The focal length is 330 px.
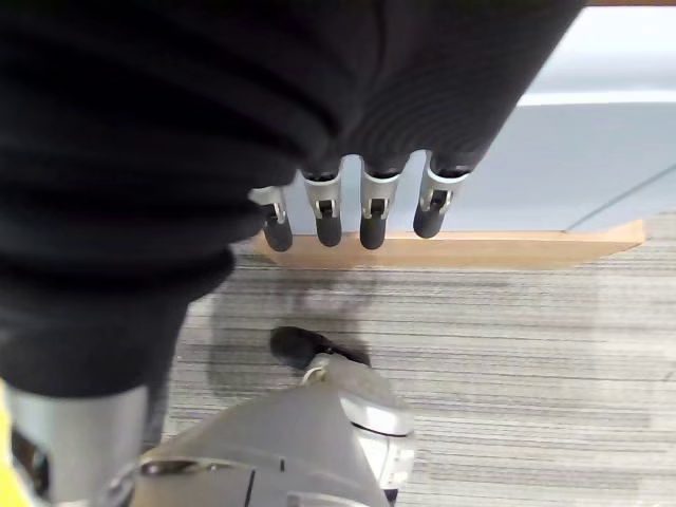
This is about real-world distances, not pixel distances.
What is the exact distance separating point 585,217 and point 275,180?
0.390 meters

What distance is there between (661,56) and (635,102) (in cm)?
2.2

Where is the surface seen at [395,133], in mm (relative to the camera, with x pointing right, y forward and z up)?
(20, 90, 37)

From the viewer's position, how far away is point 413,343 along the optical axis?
619 millimetres

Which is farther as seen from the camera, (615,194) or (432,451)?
(432,451)

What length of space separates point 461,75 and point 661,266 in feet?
2.443

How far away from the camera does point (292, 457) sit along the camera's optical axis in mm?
143

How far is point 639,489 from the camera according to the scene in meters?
0.535

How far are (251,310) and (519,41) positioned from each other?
2.150 feet

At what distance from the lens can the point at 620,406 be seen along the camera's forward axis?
0.555 m

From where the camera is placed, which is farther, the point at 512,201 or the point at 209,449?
the point at 512,201

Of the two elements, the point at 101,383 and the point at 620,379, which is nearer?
the point at 101,383

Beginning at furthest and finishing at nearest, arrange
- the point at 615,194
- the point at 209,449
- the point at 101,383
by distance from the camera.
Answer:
the point at 615,194
the point at 209,449
the point at 101,383

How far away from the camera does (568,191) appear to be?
0.951 feet

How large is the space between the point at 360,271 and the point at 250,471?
0.539m

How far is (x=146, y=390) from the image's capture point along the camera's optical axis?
70mm

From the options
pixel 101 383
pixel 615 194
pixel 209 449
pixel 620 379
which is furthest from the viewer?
pixel 620 379

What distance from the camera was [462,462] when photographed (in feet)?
1.917

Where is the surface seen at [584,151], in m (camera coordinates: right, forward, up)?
(0.175, 0.224, 0.079)

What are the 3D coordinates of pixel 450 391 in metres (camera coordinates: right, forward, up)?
(0.229, 0.600, -0.217)

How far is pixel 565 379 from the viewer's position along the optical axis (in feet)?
1.880

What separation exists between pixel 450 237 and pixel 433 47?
402 mm

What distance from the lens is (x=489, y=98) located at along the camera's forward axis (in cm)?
7.8
